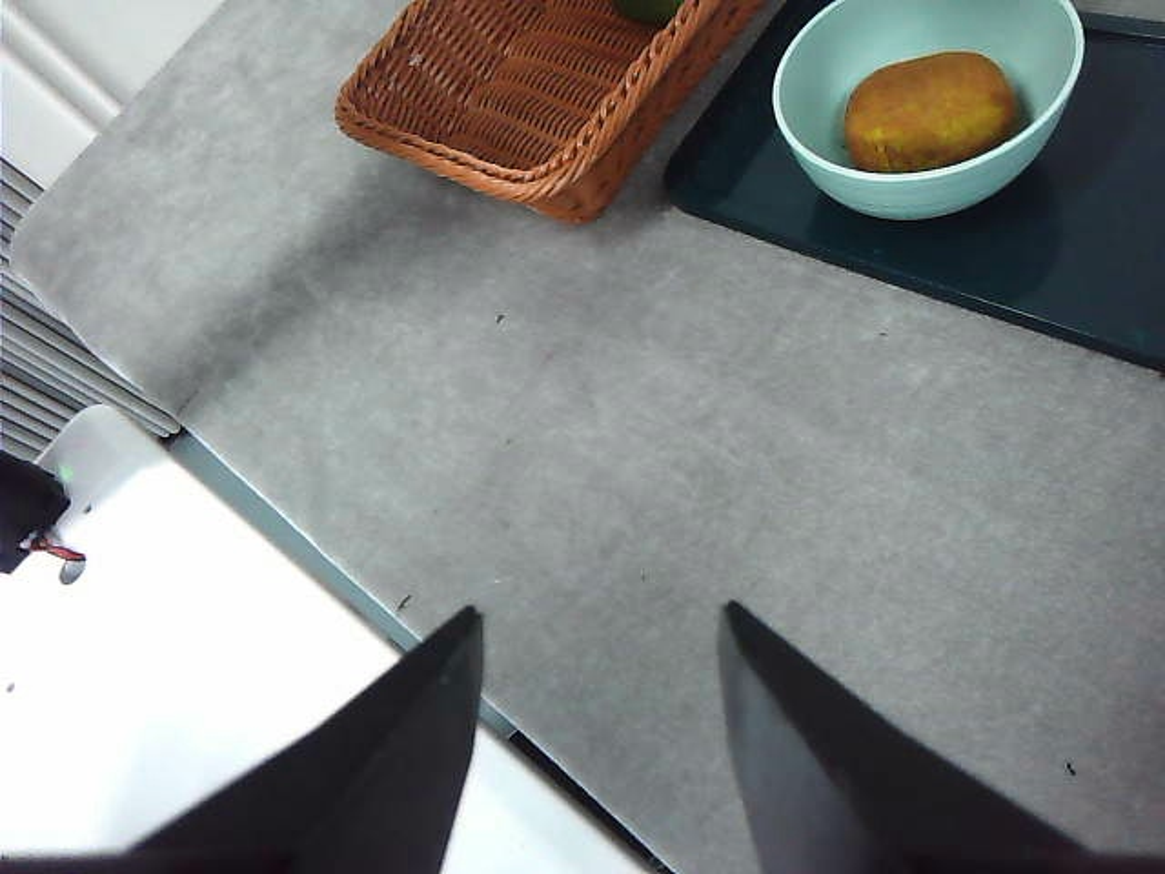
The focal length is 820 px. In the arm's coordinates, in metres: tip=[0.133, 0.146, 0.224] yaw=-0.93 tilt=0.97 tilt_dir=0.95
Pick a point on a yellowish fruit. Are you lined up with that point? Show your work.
Yellowish fruit: at (929, 110)
Spot straight below the gripper: (832, 798)
Error right in the picture: about 0.082 m
Error up in the picture: about 0.252 m
Picture right, in the arm's axes = (cos(yaw), sin(yaw)) = (cos(-0.93), sin(-0.93)) = (0.598, -0.802)
Picture up, in the arm's axes = (-sin(yaw), cos(yaw)) = (0.802, 0.598)
Move = error right * picture right + error up * picture up = 0.082 * (0.598, -0.802) + 0.252 * (0.802, 0.598) = (0.251, 0.085) m
New position = tip + move = (0.133, 0.146) + (0.251, 0.085) = (0.384, 0.231) m
Length of the move = sqrt(0.251^2 + 0.085^2) = 0.265 m
Lined up (within 0.02 m)? 0.265 >= 0.02, so no
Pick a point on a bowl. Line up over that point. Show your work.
Bowl: at (812, 82)
Spot straight below the gripper: (832, 798)
Error right in the picture: about 0.039 m (as if seen from straight overhead; perspective puts the point's pixel left of the landing spot)
Error up in the picture: about 0.294 m
Picture right, in the arm's axes = (cos(yaw), sin(yaw)) = (cos(-0.93), sin(-0.93)) = (0.598, -0.802)
Picture up, in the arm's axes = (-sin(yaw), cos(yaw)) = (0.802, 0.598)
Move = error right * picture right + error up * picture up = 0.039 * (0.598, -0.802) + 0.294 * (0.802, 0.598) = (0.259, 0.145) m
New position = tip + move = (0.133, 0.146) + (0.259, 0.145) = (0.392, 0.291) m
Length of the move = sqrt(0.259^2 + 0.145^2) = 0.297 m
Lined up already (within 0.02 m)? 0.297 >= 0.02, so no
